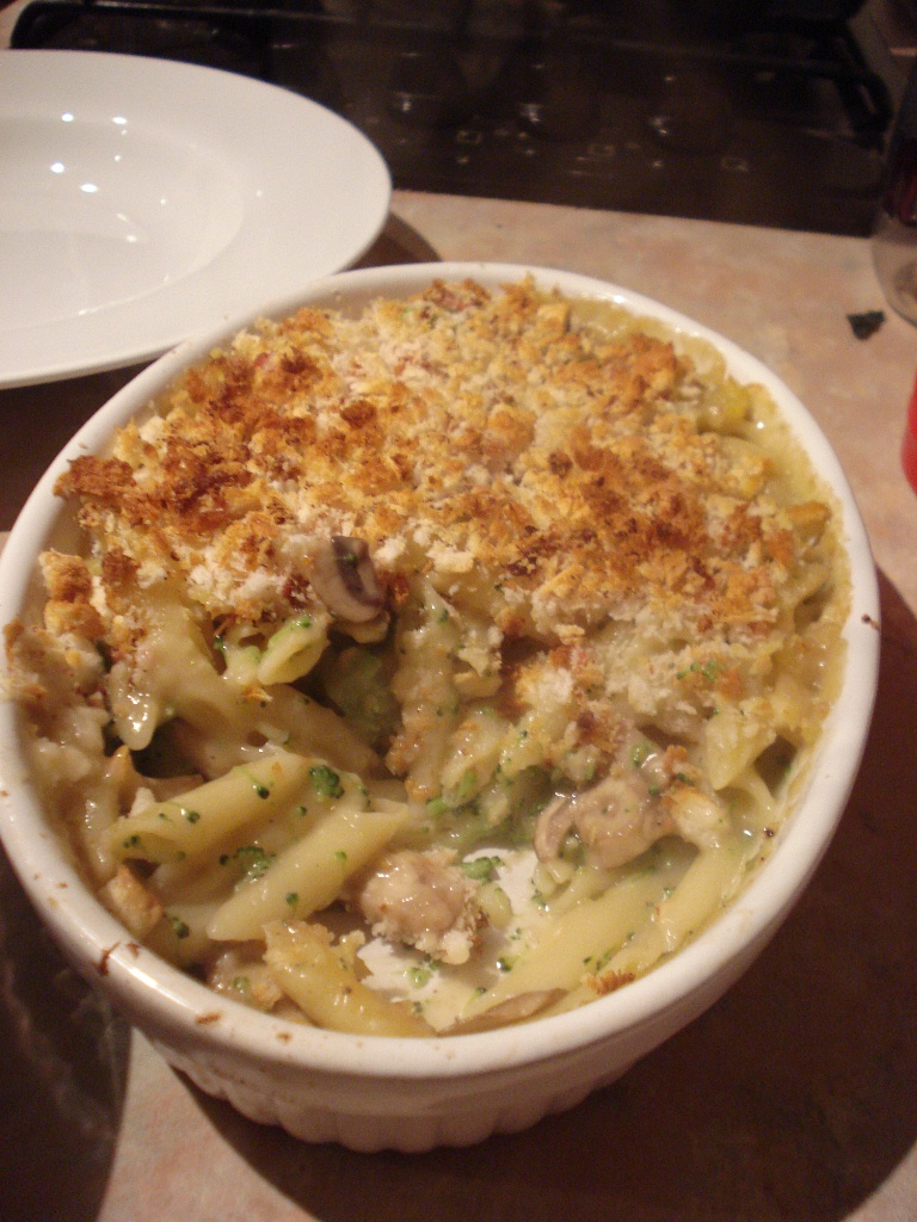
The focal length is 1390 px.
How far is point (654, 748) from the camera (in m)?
0.310
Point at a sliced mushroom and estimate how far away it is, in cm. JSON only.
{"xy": [605, 820], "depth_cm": 30.0}
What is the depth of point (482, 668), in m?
0.308
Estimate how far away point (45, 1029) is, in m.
0.302
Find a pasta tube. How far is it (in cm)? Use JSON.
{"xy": [211, 810], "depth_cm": 28.1}
